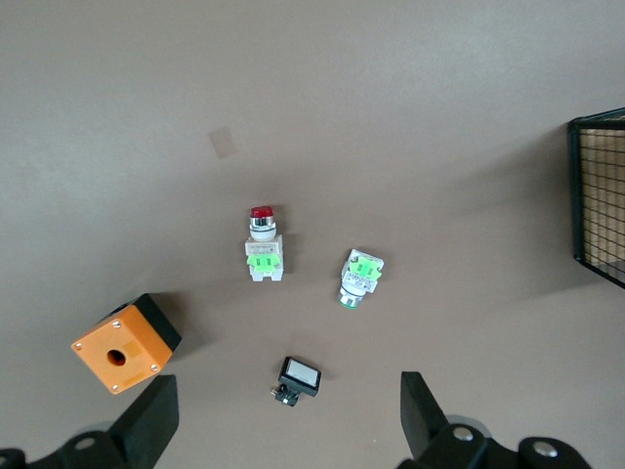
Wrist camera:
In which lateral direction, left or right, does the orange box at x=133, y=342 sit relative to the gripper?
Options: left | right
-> left
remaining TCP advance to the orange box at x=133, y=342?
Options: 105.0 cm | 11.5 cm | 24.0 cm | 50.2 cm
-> 24.0 cm
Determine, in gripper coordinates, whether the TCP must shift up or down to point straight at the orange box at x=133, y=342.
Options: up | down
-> down
